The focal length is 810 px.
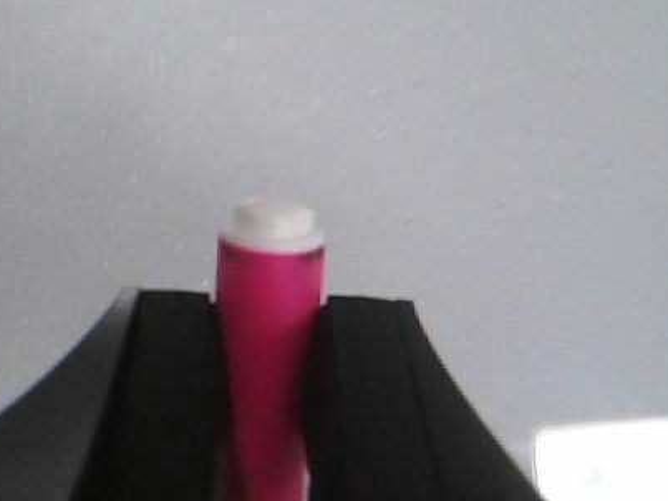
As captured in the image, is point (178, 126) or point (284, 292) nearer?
point (284, 292)

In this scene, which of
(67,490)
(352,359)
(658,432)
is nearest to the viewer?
(67,490)

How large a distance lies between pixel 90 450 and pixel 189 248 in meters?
0.107

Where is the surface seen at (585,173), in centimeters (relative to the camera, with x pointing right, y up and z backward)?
(5.7, 1.8, -18.9)

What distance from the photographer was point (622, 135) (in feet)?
0.620

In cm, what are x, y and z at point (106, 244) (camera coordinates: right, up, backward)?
(-5.1, 0.1, -18.1)

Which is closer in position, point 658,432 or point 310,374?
point 310,374

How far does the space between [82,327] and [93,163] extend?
3.7cm

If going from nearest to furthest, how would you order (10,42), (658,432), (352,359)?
(352,359) → (10,42) → (658,432)

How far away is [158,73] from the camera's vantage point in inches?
7.01

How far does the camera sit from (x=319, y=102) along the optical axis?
7.17 inches

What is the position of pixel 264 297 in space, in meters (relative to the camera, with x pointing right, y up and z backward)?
(-0.009, -0.006, -0.108)

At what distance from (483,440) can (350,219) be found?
10.1cm

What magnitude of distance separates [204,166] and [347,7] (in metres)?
0.048

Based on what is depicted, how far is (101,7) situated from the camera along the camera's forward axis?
175 millimetres

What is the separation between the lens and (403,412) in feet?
0.301

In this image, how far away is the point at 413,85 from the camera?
18.4 cm

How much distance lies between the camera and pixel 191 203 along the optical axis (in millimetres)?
181

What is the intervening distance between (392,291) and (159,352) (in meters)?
0.094

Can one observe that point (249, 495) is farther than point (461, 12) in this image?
No

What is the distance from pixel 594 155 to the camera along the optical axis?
0.189 metres

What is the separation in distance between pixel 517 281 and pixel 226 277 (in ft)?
0.320

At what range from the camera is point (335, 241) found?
186 millimetres
